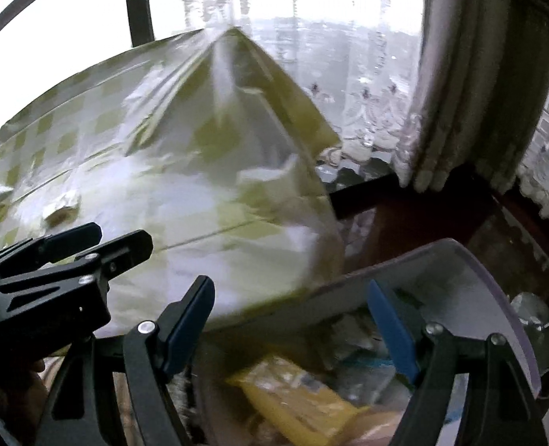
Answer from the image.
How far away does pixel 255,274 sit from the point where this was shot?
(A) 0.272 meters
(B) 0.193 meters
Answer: (B) 0.193 meters
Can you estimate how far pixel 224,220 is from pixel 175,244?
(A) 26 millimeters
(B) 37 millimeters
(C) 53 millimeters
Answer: (C) 53 millimeters
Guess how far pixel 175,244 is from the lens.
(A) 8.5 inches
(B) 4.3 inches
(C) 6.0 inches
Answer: (A) 8.5 inches
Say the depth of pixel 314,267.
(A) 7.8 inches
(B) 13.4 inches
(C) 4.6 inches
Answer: (A) 7.8 inches
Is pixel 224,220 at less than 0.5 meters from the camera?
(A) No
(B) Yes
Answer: (B) Yes
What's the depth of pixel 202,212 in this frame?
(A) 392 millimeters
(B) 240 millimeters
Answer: (B) 240 millimeters
